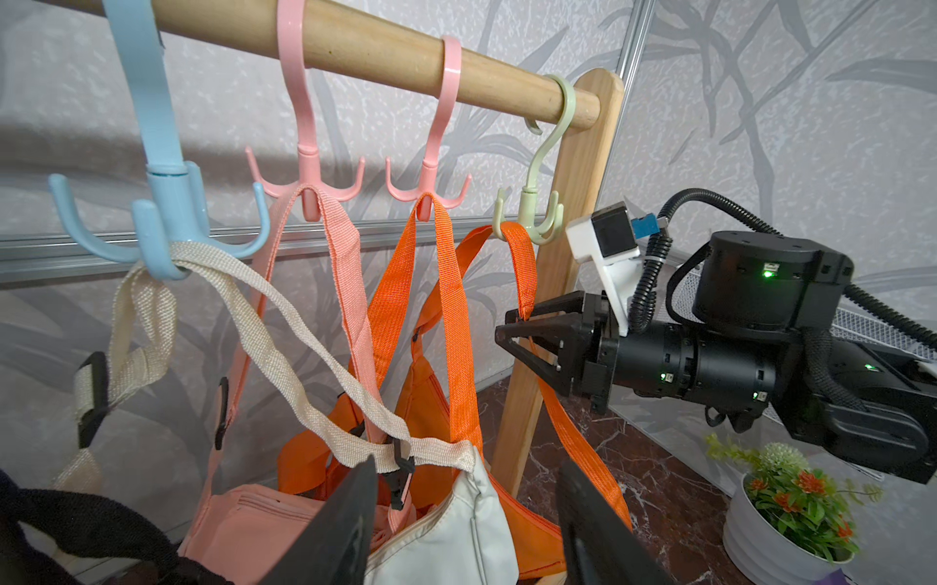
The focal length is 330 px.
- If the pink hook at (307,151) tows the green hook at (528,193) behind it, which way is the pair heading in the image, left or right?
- Left.
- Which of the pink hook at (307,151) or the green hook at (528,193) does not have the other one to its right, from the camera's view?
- The green hook.
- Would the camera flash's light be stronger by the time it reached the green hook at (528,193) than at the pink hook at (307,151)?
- No.
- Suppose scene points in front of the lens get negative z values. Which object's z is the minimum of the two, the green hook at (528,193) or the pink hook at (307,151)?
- The green hook.
